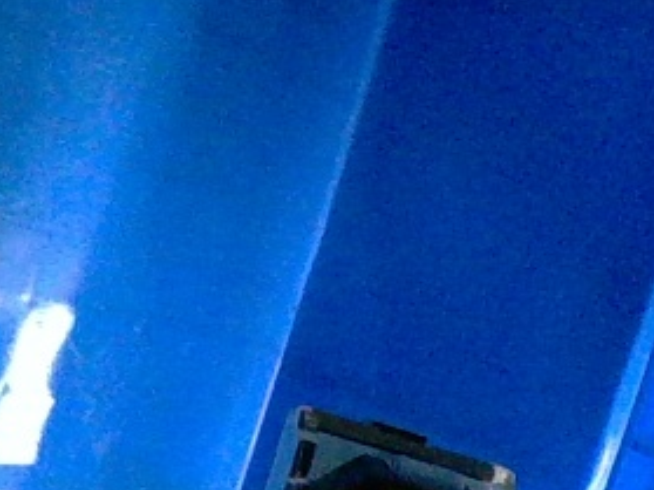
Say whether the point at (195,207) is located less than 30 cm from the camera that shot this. No.
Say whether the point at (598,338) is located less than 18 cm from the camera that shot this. No.
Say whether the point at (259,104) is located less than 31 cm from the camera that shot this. No.
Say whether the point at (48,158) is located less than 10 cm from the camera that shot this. No.
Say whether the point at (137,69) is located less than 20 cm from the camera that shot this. No.
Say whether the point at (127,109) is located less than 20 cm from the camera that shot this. No.
